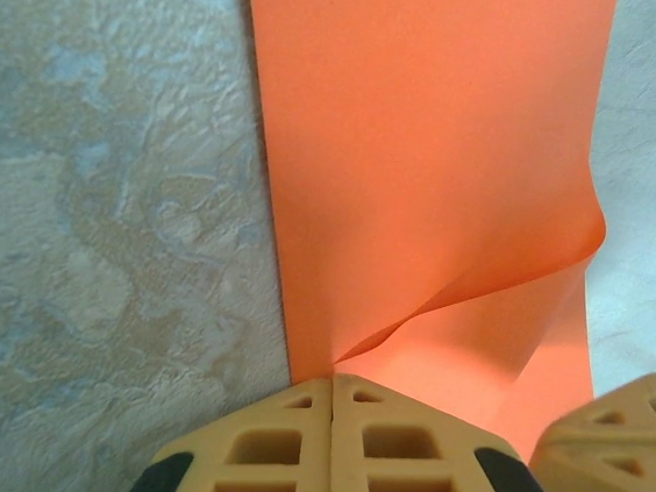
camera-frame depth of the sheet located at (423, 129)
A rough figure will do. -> 0.09 m
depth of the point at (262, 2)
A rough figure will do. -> 0.06 m
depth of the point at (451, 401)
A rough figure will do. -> 0.12 m
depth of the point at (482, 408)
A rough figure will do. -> 0.13 m
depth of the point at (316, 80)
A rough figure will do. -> 0.07 m
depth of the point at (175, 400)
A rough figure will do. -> 0.07 m
